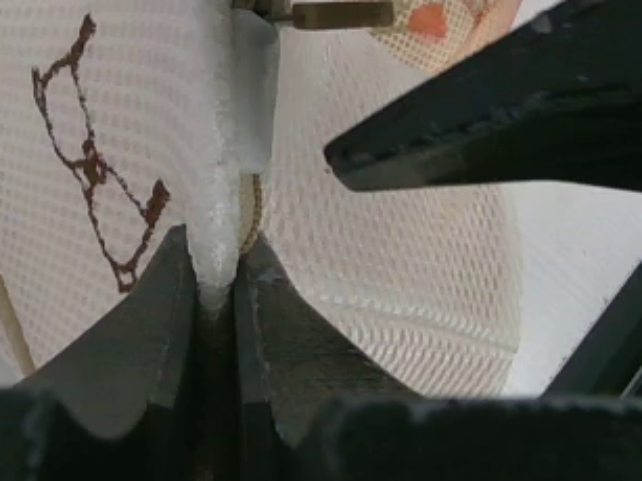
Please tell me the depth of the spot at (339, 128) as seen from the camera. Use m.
0.191m

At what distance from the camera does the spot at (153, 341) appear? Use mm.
93mm

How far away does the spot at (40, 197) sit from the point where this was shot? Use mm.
190mm

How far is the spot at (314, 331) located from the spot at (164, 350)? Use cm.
1.8cm

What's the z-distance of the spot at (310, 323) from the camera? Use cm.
10.0cm

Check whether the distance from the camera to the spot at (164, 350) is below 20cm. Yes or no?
yes

